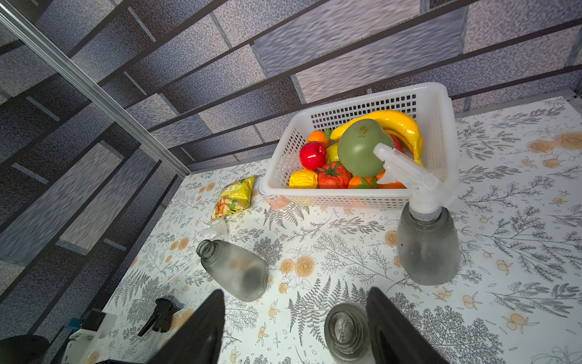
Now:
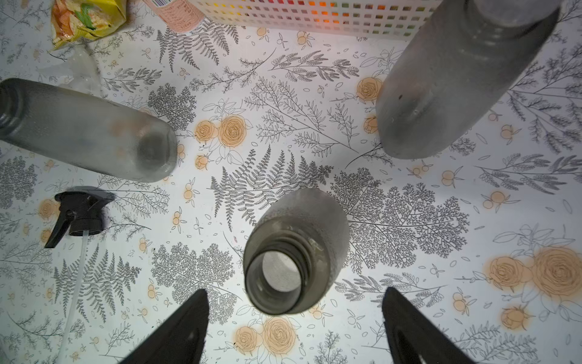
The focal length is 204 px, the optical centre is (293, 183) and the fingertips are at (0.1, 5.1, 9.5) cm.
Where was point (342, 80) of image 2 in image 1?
[375, 233]
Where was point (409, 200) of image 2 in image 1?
[442, 320]
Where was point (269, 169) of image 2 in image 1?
[330, 293]
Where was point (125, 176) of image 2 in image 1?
[237, 295]
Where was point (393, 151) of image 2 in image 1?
[417, 279]
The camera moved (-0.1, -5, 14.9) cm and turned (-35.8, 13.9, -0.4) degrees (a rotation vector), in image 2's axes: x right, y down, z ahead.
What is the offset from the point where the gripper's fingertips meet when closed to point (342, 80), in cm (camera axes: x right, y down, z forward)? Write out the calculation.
Same point in image 1: (375, 233)
Lens distortion: small, but non-square pixels can throw off triangulation
Estimated depth ≈ 24.4 cm
Right of the camera ≈ 5.9 cm
Down from the camera ≈ -11.5 cm
From the fingertips = (right, down, depth) − fingertips = (5.9, -11.5, 24.4) − (0.1, 5.1, 9.5) = (5.8, -16.6, 14.9) cm
Between the fingers? no
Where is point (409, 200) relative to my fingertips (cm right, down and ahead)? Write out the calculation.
Same point in image 1: (442, 320)
Lens distortion: small, but non-square pixels can throw off triangulation
Estimated depth ≈ 21.8 cm
Right of the camera ≈ 12.3 cm
Down from the camera ≈ 1.7 cm
From the fingertips = (right, down, depth) − fingertips = (12.3, 1.7, 21.8) − (0.1, 5.1, 9.5) = (12.2, -3.4, 12.3) cm
Between the fingers? no
